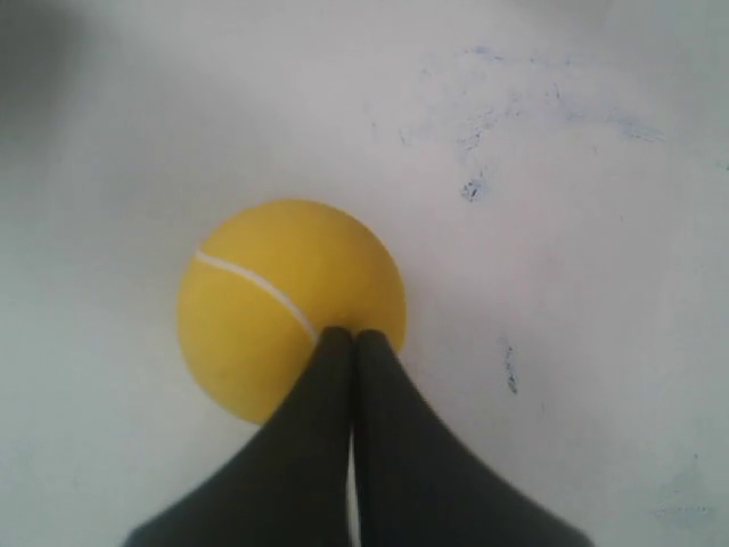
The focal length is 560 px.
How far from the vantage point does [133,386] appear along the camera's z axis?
166 millimetres

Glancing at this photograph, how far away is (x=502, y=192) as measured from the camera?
20.7 cm

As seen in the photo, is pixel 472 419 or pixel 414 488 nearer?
pixel 414 488

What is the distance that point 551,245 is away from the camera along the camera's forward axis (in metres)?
0.21

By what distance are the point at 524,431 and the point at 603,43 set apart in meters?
0.15

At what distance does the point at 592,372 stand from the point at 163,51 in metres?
0.18

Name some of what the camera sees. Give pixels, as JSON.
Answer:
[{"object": "yellow tennis ball", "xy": [284, 303]}]

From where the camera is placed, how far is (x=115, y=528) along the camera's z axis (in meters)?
0.16

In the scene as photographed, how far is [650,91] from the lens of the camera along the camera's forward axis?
231 millimetres

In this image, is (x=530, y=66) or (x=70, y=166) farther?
(x=530, y=66)

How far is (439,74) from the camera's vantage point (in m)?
0.21

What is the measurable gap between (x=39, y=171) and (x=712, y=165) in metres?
0.25

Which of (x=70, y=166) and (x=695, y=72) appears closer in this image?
(x=70, y=166)

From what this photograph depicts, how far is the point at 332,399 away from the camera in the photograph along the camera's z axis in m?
0.10

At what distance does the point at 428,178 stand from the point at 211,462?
0.384 feet

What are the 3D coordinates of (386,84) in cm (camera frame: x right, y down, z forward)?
(0.9, -6.1, 20.2)

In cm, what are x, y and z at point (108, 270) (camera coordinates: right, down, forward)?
(-7.6, 0.5, 16.9)

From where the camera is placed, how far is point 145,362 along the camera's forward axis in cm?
16.8
